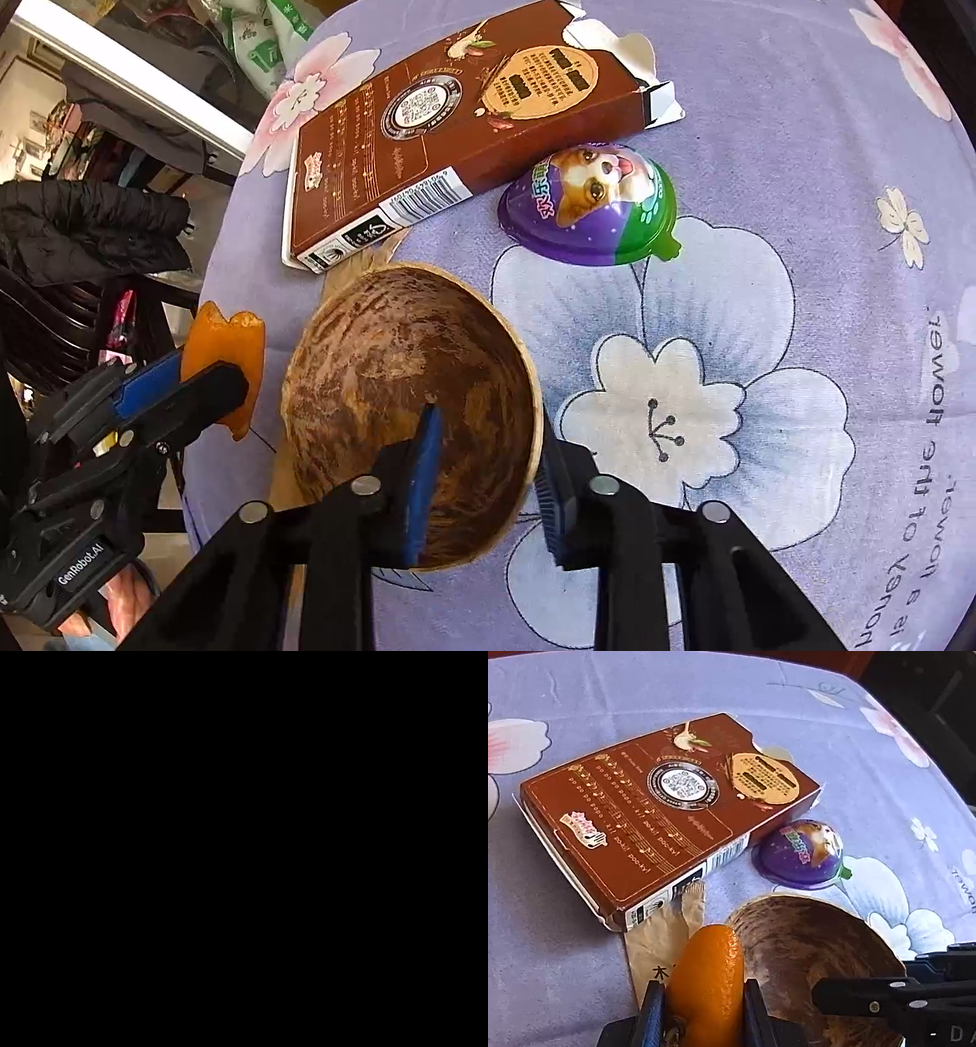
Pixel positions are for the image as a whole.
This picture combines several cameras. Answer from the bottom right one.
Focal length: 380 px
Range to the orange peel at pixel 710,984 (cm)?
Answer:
10.6
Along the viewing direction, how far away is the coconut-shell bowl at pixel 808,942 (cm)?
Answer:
20.3
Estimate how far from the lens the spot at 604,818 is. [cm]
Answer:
19.2
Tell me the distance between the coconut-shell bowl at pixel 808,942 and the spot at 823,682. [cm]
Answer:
40.8
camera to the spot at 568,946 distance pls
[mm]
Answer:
167
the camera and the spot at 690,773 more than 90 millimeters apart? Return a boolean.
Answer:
True
